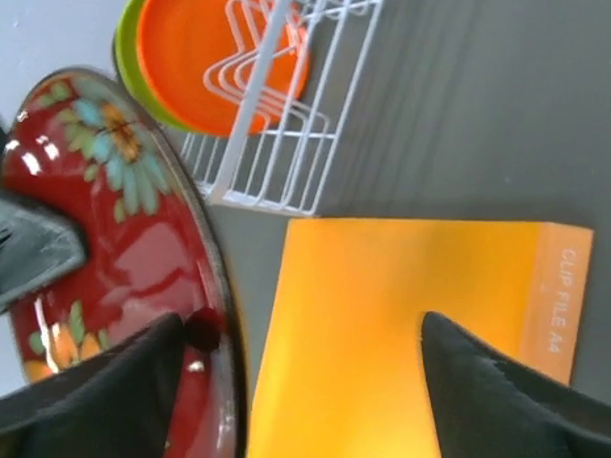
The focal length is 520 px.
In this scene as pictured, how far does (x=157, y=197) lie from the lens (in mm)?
144

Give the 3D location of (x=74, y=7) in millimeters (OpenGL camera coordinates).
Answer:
(-329, 315, -746)

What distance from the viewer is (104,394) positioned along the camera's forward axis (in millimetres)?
90

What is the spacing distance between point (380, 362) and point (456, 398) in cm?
21.8

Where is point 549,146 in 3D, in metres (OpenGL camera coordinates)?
(0.137, 0.046, -0.287)

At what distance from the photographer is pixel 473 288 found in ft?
0.932

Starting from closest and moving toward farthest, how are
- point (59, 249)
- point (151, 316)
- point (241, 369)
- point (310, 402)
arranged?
point (241, 369) → point (151, 316) → point (59, 249) → point (310, 402)

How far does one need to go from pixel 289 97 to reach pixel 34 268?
28.6 centimetres

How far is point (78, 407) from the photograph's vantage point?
8.1 cm

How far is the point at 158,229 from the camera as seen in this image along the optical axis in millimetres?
148

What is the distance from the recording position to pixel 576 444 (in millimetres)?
62

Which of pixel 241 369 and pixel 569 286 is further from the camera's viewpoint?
pixel 569 286

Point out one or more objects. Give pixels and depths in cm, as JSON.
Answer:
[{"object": "lime green plate", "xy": [130, 24], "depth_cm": 46.8}, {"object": "orange folder", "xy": [380, 391], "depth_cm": 31.9}, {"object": "orange plate", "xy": [210, 45], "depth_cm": 45.1}, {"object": "worktop", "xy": [578, 92], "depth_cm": 28.2}]

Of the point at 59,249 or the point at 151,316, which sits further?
the point at 59,249

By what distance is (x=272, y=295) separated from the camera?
0.441 meters

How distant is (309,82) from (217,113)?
0.301ft

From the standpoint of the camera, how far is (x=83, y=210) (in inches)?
7.05
